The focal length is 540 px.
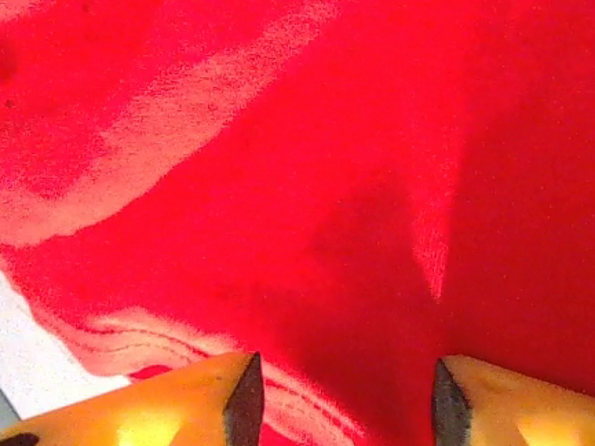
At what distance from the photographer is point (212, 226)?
11.5cm

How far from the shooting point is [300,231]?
104mm

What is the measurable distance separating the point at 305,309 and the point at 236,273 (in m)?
0.017

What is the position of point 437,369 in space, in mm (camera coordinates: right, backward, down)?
(24, -93, 25)

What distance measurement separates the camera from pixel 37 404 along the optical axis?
8.11 inches

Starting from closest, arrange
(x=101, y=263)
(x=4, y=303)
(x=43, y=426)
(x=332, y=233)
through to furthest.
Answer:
(x=43, y=426)
(x=332, y=233)
(x=101, y=263)
(x=4, y=303)

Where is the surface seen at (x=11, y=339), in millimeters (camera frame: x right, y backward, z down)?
(-102, -204, 41)

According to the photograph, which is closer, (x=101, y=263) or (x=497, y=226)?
(x=497, y=226)

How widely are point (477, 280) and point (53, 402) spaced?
6.64 inches

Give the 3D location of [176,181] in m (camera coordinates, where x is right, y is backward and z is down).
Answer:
(-0.026, -0.118, -0.009)

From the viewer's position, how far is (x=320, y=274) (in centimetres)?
10.3

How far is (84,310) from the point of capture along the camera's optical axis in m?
0.140

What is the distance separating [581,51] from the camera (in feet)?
0.232

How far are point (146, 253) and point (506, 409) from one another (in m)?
0.086

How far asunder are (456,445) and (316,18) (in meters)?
0.070

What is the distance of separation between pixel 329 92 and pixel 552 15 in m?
0.038

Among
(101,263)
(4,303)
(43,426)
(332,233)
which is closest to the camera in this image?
(43,426)

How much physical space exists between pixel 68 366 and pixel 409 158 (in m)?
0.146

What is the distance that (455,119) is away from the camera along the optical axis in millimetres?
81

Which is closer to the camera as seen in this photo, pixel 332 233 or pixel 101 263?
pixel 332 233

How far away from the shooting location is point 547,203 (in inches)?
3.03

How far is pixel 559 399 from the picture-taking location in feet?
0.238

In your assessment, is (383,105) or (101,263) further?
(101,263)
